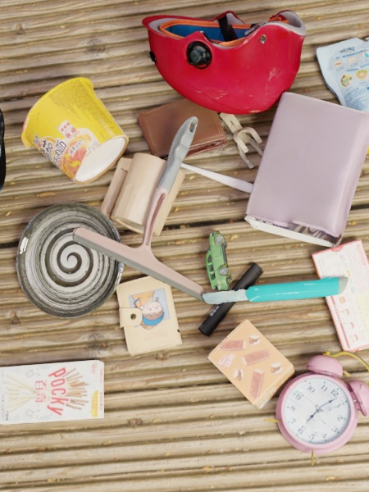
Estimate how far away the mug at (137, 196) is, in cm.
115.4
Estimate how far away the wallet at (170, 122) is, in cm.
117.9
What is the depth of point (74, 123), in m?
1.101
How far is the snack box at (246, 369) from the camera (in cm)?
106.3
